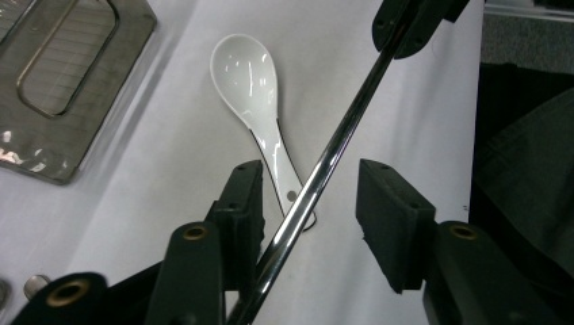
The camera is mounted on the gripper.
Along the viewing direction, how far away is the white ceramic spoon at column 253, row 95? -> around 19.2 cm
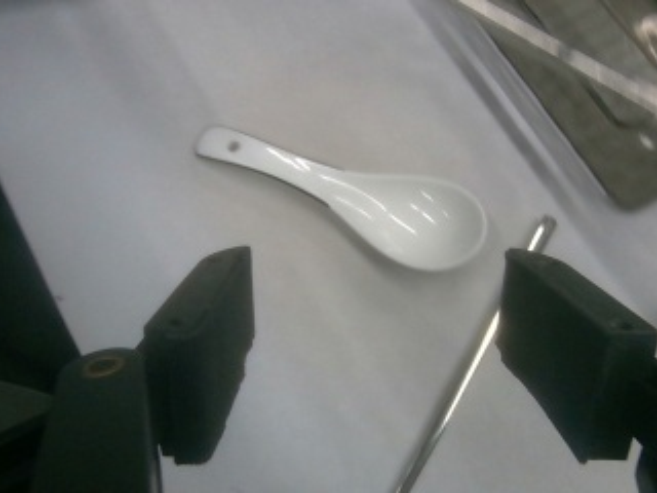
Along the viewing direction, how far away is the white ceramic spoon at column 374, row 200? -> around 19.7 cm
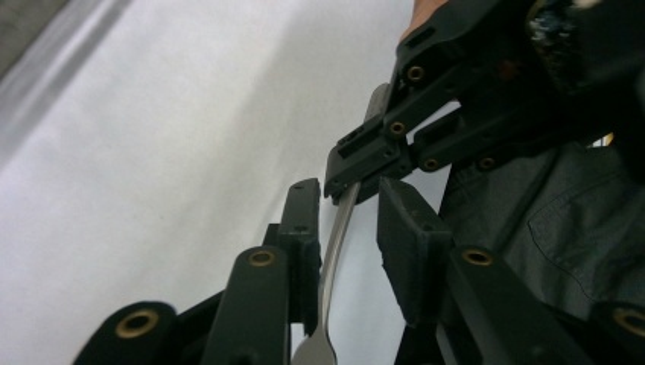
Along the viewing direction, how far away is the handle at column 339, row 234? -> around 12.8 cm
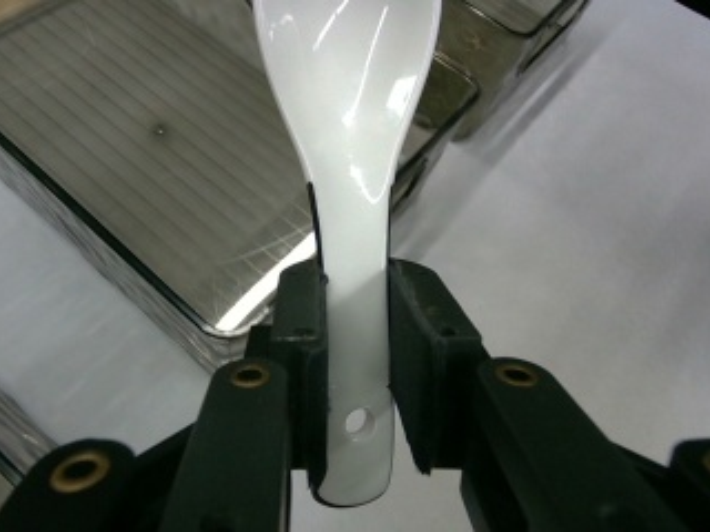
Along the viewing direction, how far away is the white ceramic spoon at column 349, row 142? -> around 9.1 cm
